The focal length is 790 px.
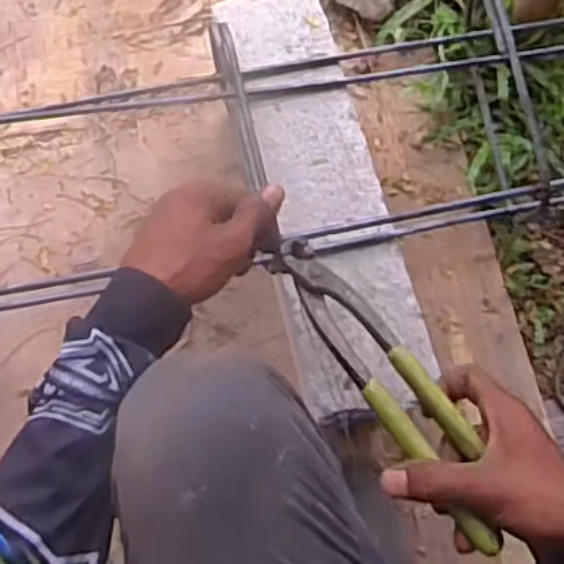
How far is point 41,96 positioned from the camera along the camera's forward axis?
880 mm

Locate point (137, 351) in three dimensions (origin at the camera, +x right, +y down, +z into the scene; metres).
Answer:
(-0.084, 0.039, 0.474)

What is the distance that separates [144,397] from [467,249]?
18.85 inches

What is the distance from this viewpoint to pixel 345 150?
0.647m

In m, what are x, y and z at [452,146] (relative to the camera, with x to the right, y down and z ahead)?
(0.187, -0.149, 0.855)

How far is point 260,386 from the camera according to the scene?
0.438 meters

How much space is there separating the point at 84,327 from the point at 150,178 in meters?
0.409

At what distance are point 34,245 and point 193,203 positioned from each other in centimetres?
38.9

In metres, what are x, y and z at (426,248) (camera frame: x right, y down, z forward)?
(0.150, -0.037, 0.828)

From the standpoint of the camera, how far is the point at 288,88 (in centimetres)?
66.2

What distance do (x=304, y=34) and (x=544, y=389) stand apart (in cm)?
43.2

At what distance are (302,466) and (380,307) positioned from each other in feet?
0.673

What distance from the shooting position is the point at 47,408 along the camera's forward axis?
1.516ft

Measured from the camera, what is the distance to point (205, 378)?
439 millimetres

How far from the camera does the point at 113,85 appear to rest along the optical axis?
2.891 ft

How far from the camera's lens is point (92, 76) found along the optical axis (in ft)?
2.891

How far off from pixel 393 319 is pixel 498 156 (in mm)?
283

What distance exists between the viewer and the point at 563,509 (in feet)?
1.494
